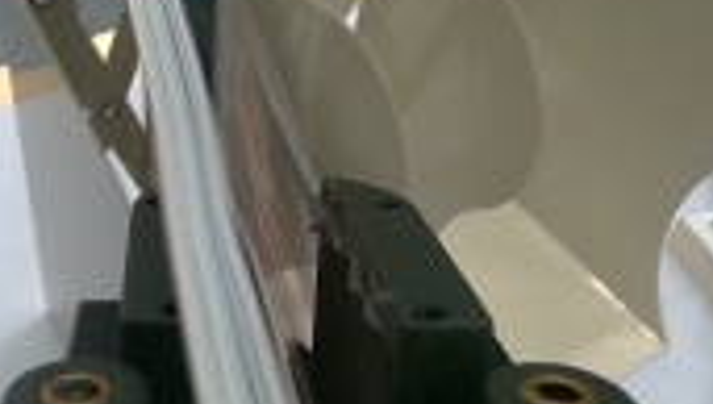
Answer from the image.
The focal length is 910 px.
Between point (102, 2) and point (548, 60), the one that lies farther from the camera is point (102, 2).
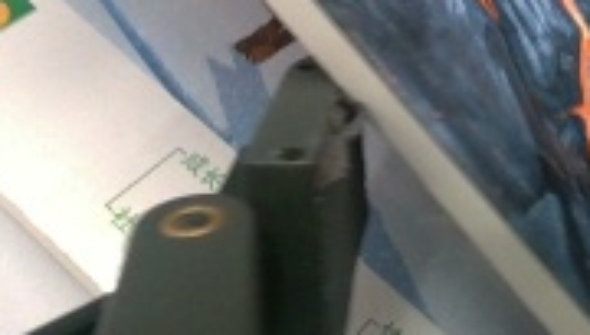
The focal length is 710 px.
Between point (67, 103) and point (417, 80), the one that lies farther from the camera is point (67, 103).
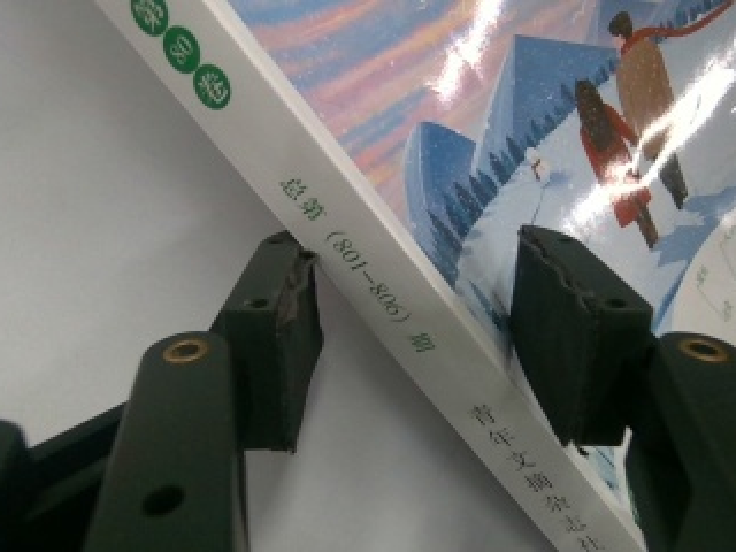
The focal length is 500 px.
Between point (118, 169) and point (507, 456), the one that lies farther from the camera is point (118, 169).
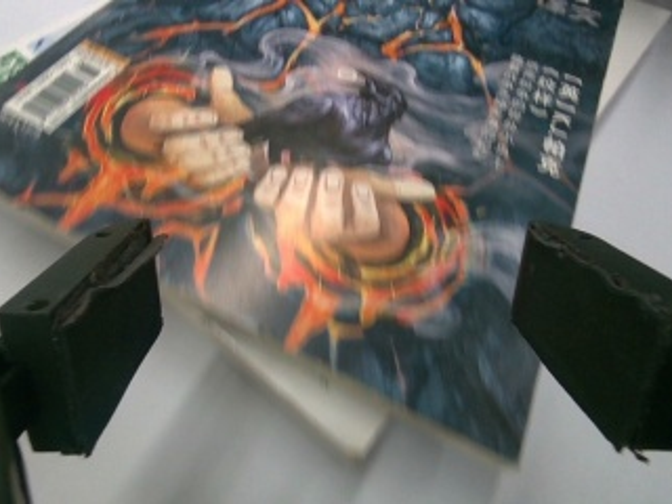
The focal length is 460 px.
Between point (326, 223) and point (351, 72), the one that lies farther from the camera is point (351, 72).
